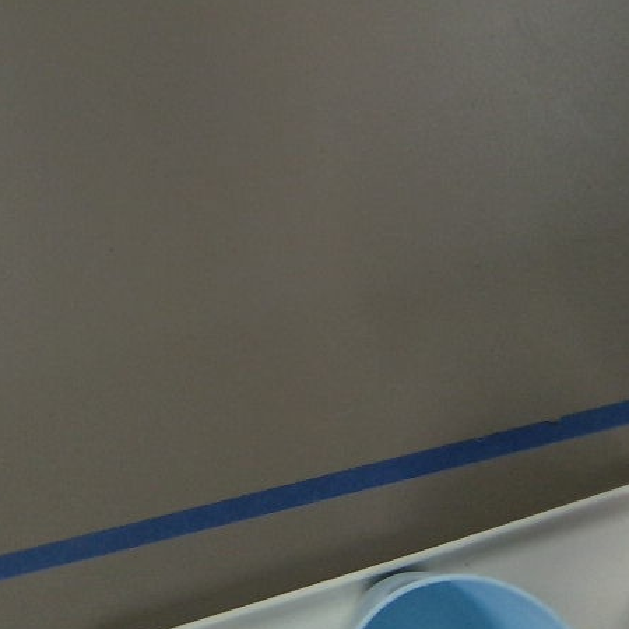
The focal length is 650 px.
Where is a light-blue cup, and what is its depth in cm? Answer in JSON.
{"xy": [408, 604], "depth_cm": 24.3}
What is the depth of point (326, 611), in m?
0.243
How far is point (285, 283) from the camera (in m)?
0.269
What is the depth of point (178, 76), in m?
0.293
